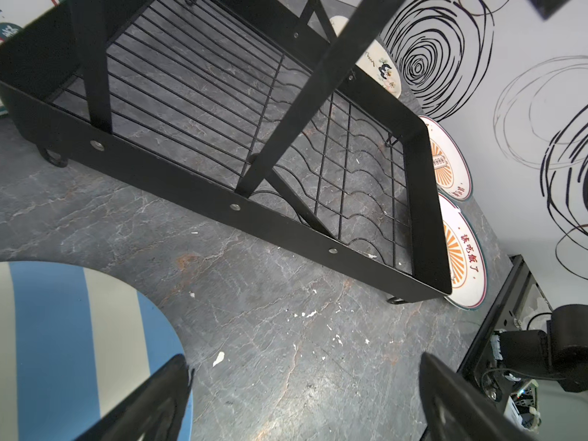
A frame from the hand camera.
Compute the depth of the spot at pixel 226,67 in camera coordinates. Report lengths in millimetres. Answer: About 316 mm.
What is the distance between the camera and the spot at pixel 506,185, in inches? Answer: 21.9 in.
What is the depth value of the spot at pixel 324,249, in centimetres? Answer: About 23.0 cm.
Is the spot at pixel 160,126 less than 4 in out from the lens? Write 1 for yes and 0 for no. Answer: 0
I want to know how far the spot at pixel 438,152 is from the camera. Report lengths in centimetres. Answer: It's roughly 54.3 cm from the lens.
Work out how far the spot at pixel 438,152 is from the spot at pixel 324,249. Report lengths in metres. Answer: Around 0.463 m, point to point.
